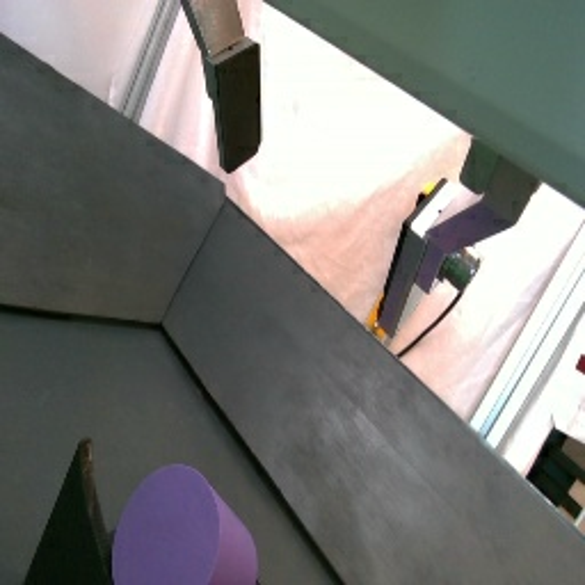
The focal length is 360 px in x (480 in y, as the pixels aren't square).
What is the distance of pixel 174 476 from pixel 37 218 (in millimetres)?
302

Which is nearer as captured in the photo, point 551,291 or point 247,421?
point 247,421

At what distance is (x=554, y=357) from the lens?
0.459 metres

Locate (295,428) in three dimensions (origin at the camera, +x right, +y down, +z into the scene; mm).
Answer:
(12, 114, 407)

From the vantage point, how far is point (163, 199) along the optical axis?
1.654 feet

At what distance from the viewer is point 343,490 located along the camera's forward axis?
373 mm

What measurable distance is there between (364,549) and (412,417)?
0.129m

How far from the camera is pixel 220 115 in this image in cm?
14.2

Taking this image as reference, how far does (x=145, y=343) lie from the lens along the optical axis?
442 millimetres

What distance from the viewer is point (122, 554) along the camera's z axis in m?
0.157

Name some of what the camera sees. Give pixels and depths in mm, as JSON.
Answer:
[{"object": "fixture", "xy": [179, 535], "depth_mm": 158}]

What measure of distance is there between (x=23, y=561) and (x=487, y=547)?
0.384 m

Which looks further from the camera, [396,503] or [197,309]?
[197,309]

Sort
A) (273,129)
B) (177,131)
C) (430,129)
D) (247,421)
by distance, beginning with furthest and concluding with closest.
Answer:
(177,131) → (273,129) → (430,129) → (247,421)

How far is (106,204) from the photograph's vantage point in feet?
1.402

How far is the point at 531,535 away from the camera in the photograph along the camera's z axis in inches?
13.94

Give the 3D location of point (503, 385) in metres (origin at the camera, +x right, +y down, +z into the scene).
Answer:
(0.294, 0.091, 0.477)

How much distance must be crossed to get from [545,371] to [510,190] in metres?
0.480
